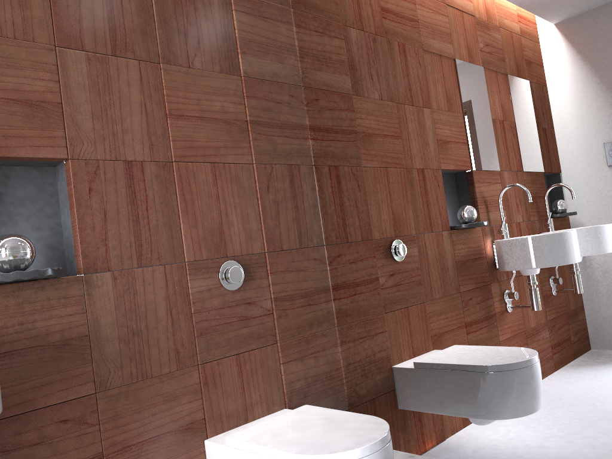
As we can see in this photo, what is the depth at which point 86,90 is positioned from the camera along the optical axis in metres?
1.51

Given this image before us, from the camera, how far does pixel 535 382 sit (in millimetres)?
1493

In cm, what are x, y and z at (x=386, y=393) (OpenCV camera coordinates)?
(29, 58, 188)

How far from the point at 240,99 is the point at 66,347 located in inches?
39.2

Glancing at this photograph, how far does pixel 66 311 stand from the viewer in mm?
1389

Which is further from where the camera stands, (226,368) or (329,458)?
(226,368)

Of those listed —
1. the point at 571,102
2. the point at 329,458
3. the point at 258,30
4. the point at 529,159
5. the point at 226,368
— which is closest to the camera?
the point at 329,458

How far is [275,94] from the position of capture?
1988mm

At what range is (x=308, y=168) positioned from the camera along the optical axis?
6.73 feet

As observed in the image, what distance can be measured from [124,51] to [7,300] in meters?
0.80

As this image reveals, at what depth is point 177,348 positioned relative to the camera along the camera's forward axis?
62.7 inches

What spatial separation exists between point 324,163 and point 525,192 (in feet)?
2.60

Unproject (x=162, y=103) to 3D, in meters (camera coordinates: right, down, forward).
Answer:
(-0.45, -0.40, 1.67)

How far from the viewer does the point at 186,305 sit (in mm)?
1630

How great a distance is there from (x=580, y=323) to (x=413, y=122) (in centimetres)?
78

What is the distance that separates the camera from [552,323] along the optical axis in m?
1.45

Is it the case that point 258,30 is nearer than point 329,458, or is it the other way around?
point 329,458

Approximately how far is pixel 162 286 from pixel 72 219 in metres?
0.32

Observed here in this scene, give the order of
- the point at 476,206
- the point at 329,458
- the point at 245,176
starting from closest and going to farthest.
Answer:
the point at 329,458 < the point at 476,206 < the point at 245,176

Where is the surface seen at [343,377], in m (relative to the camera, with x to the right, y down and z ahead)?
(0.14, 0.57, 2.03)

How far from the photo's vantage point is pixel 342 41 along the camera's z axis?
1.93m

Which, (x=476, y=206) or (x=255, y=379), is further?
(x=255, y=379)

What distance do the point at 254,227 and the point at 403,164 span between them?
0.55 m
